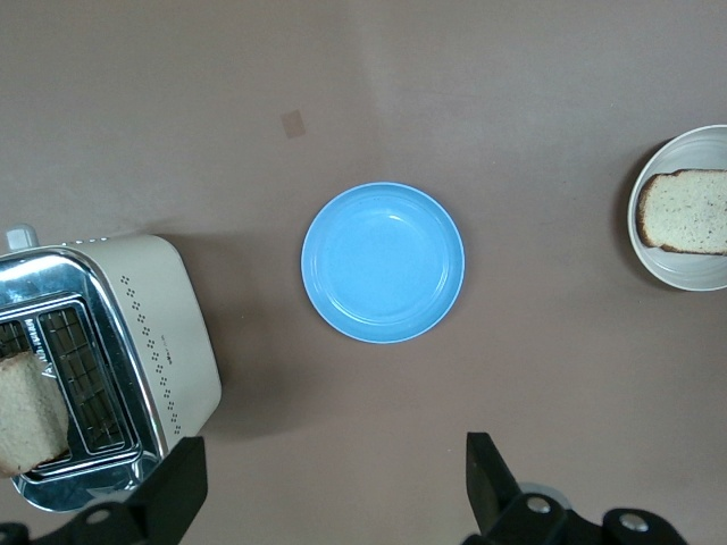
In this photo, which way should my eyes move to go from the toasted slice located at (683,203) to the toaster located at (105,307), right or left?
Answer: left
For a narrow frame that holds only half the photo, left or right, which half should go in so the toasted slice located at (683,203) is included?
Answer: right
With sorted(objs, key=lambda o: -o.x), would the toaster located at (105,307) appear before or after a detection at the image's centre column?
Answer: after
